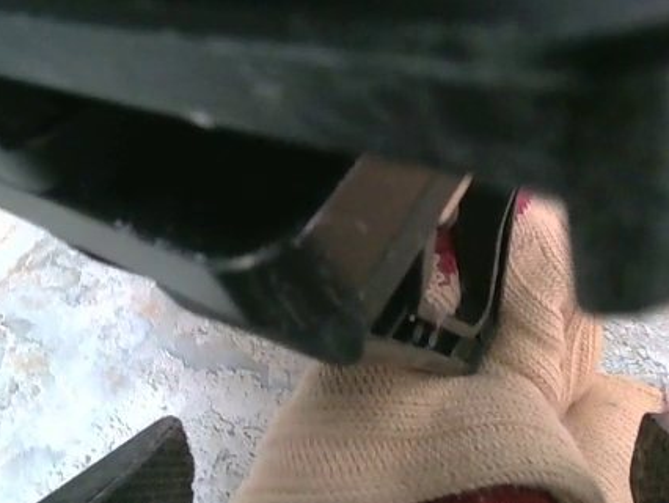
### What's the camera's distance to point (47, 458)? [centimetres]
roughly 13.7 cm

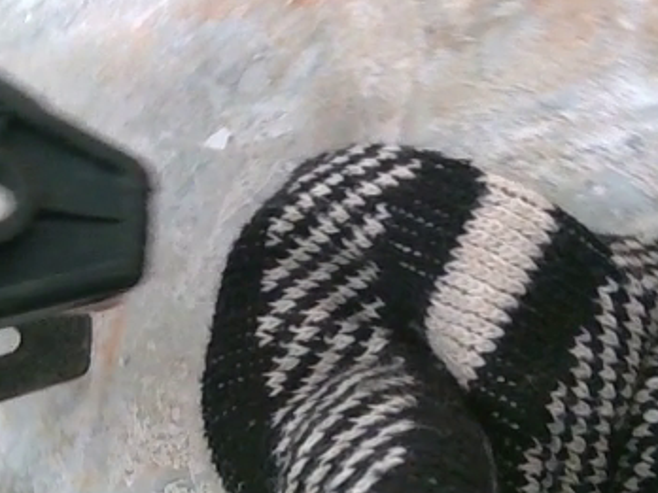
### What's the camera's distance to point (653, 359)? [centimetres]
roughly 9.5 cm

